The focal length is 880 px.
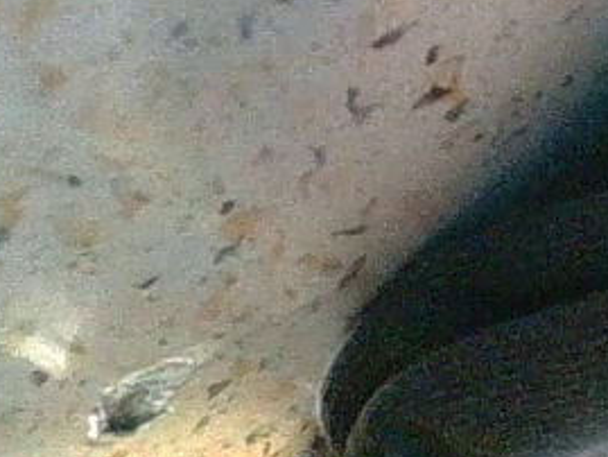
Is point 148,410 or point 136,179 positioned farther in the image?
point 148,410

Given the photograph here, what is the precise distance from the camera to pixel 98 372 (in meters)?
0.06

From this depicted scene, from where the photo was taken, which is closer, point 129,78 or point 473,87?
point 129,78

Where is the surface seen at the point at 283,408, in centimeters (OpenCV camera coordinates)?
(-0.2, 1.8, 8.8)

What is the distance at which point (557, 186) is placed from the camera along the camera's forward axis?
9.0 cm

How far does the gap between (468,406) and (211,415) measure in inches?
0.89

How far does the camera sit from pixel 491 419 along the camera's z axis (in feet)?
0.25

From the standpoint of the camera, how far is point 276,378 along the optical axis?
0.08 m

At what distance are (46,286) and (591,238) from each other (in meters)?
0.05

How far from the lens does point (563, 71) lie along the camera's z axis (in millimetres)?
72

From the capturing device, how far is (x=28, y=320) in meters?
0.05

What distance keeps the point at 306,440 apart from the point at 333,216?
0.133 feet

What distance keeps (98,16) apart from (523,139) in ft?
0.15

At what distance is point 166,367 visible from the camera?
2.68 inches

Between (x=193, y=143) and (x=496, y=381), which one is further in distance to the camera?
(x=496, y=381)

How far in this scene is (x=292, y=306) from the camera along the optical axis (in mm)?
73

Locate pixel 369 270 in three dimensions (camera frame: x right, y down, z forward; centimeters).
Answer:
(0.6, 0.4, 7.7)

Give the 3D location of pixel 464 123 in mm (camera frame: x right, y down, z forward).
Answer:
(13, -8, 69)

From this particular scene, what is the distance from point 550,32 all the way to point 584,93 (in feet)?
0.04

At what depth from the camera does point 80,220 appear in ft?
0.17
